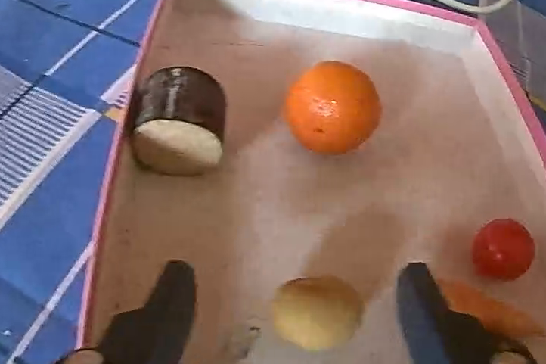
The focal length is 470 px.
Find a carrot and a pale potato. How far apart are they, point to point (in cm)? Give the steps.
Carrot: at (495, 312), depth ≈ 15.1 cm
Pale potato: at (317, 312), depth ≈ 13.2 cm
Gap in the image plane ≈ 6.7 cm
Depth gap = 15.1 − 13.2 = 1.9 cm
Distance = √(gap in the image plane² + depth gap²) = √(6.7² + 1.9²) = 7.0 cm
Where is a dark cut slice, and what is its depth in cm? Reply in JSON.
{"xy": [179, 121], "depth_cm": 15.4}
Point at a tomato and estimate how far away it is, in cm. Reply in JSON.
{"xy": [503, 247], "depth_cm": 16.4}
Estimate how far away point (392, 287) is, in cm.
16.5
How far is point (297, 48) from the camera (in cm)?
24.4
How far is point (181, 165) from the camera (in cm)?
16.9
